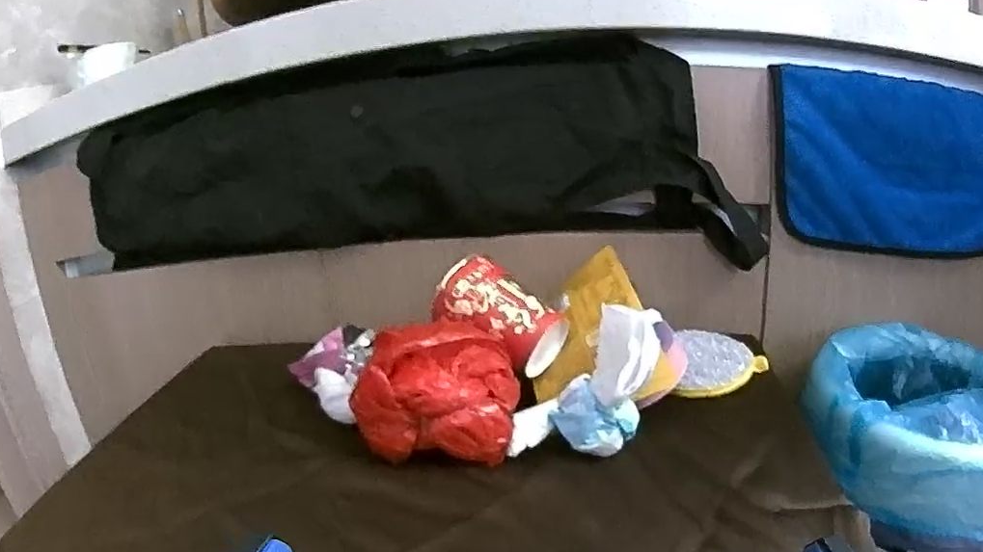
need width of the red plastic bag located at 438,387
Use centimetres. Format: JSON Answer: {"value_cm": 11}
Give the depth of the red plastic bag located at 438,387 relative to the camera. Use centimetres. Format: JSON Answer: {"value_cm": 36}
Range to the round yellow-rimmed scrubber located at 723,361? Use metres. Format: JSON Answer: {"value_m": 0.47}
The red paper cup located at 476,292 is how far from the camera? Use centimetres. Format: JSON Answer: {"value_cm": 41}
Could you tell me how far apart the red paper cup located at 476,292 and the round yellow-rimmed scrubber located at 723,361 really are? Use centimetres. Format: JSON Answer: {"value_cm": 21}
